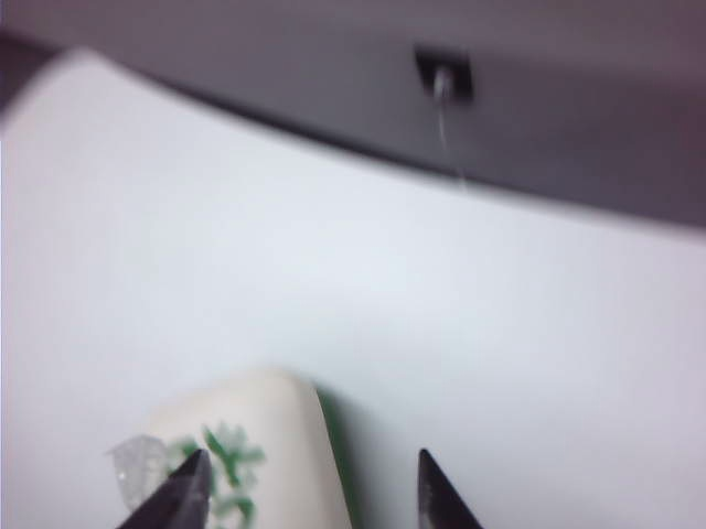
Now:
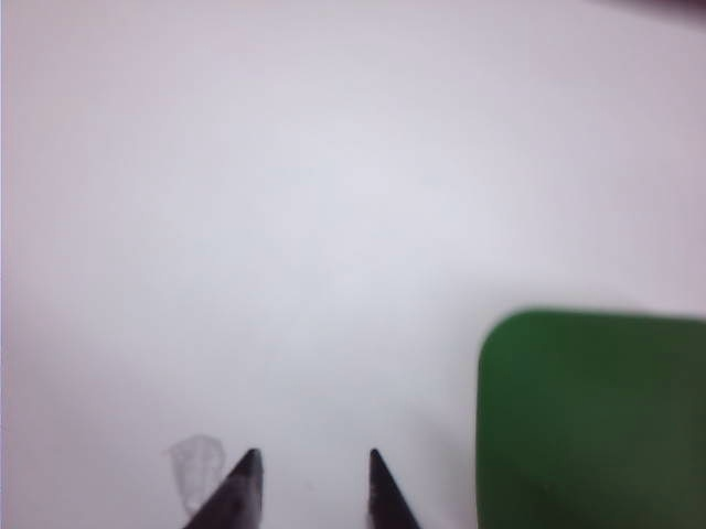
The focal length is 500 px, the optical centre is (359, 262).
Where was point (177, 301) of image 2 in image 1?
[62, 398]
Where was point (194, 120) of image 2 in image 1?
[99, 248]
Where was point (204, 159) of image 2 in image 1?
[101, 278]
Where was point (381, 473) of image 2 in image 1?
on the gripper
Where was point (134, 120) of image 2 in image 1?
[53, 249]
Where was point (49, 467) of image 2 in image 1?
out of view
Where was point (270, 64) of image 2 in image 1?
[161, 204]
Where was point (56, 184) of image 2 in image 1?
out of view
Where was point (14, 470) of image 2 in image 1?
out of view
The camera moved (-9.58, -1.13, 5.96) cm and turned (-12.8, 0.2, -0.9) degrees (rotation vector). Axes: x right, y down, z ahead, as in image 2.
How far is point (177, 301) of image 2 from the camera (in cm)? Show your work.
In image 1: (62, 398)
Lens distortion: small
Corrected for the turn = (62, 398) rotated by (12.8, -0.2, 0.9) degrees = (68, 279)
Parallax in x = 68 - 177 = -109 px
Pixels from centre = 68 - 359 = -291 px
Depth = (focal length · move right - pixels from centre · move ahead) / parallax = (500 · (-9.58) - (-291) · 5.96) / (-109) = (-4790 - (-1734.36)) / (-109) = -3055.64 / (-109) = 28.0 cm
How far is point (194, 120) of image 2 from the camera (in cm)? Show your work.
In image 1: (99, 248)
Lens distortion: small
Corrected for the turn = (99, 248) rotated by (12.8, -0.2, 0.9) degrees = (89, 129)
Parallax in x = 89 - 194 = -105 px
Pixels from centre = 89 - 359 = -270 px
Depth = (focal length · move right - pixels from centre · move ahead) / parallax = (500 · (-9.58) - (-270) · 5.96) / (-105) = (-4790 - (-1609.2)) / (-105) = -3180.8 / (-105) = 30.3 cm
